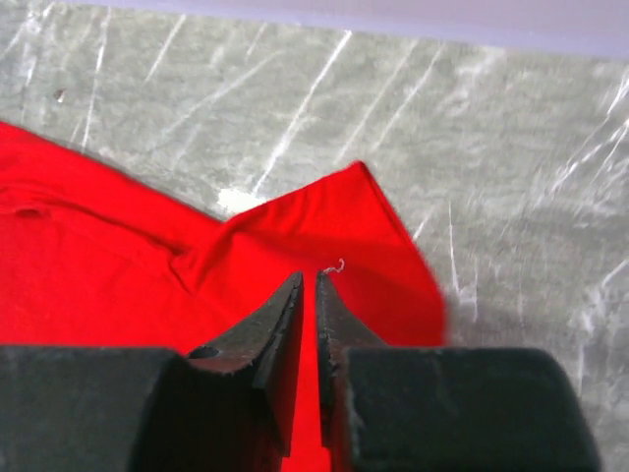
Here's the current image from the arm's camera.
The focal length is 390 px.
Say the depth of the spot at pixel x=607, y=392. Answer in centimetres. 18.7 cm.
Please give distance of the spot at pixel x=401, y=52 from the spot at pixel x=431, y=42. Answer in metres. 0.019 m.
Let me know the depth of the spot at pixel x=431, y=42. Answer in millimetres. 235 mm.
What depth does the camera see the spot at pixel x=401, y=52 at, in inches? 9.5 in.
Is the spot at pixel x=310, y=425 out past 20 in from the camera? No.
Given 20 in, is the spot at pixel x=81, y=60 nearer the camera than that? Yes.
